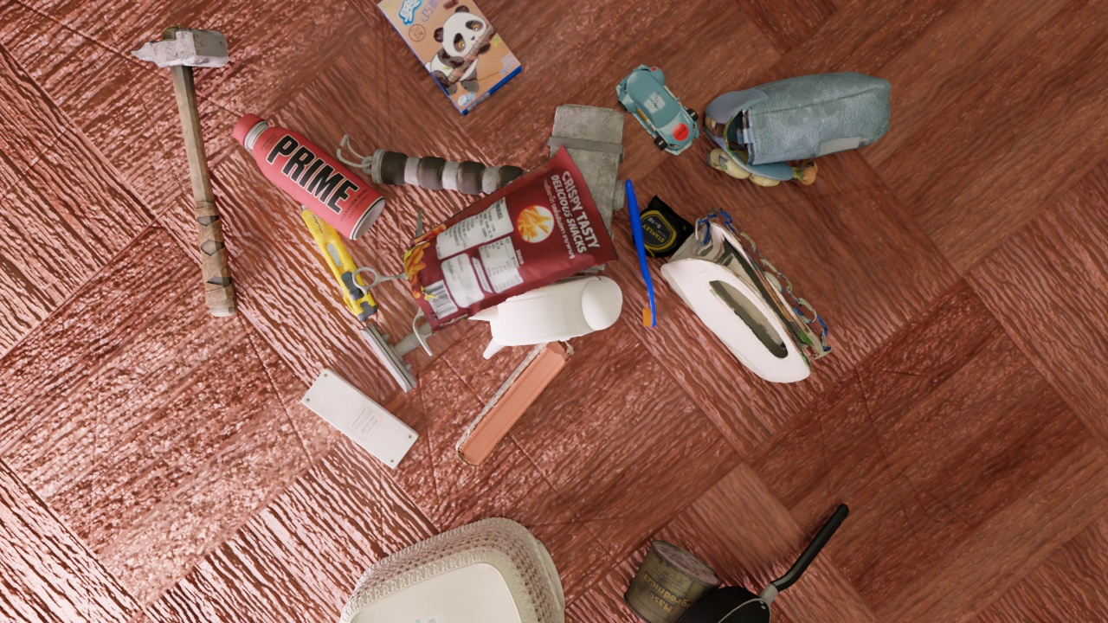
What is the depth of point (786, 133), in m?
0.807
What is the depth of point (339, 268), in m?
0.912
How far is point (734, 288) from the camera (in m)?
0.789
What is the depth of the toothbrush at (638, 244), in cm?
89.0
